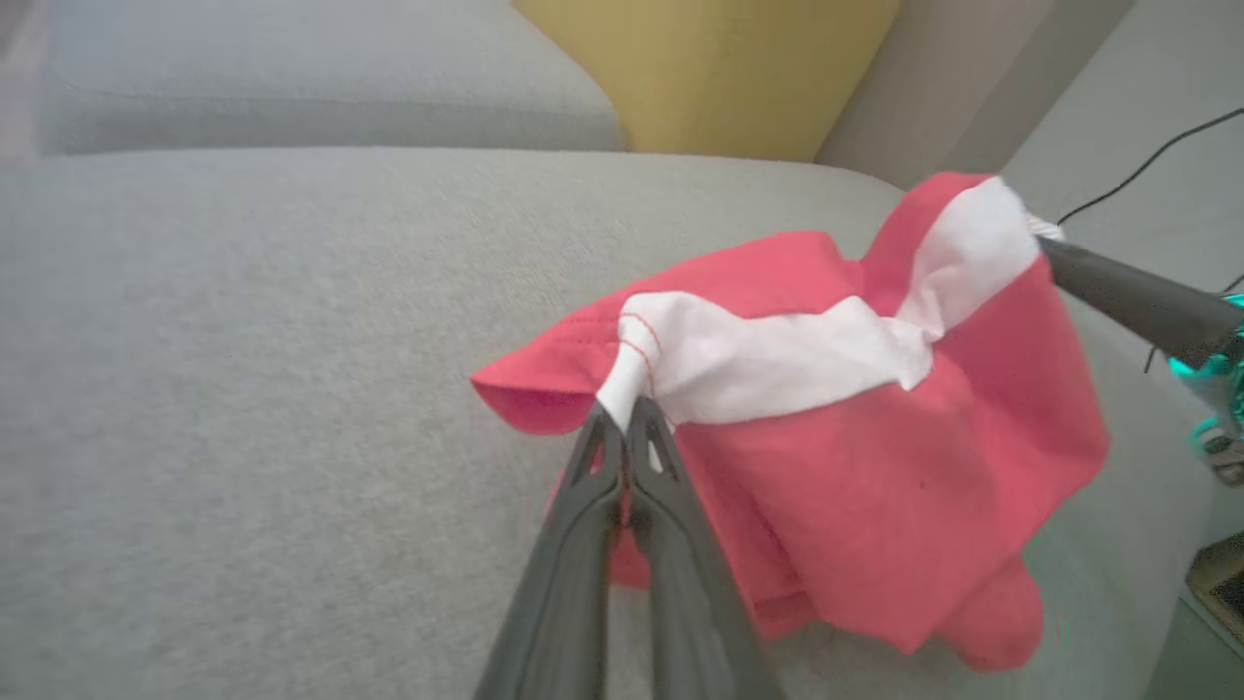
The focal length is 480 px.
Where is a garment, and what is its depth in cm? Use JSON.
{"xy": [870, 385], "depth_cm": 12.3}
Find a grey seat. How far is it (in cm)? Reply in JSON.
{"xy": [274, 494], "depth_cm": 13.8}
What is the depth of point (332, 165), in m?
0.268
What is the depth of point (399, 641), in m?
0.125
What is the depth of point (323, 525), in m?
0.137
